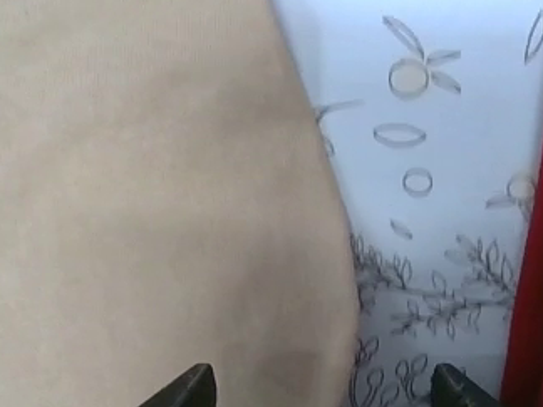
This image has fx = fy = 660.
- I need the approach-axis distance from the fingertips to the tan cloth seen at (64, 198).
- That'd be 4 cm.
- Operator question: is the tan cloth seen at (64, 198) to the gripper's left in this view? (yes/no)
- Yes.
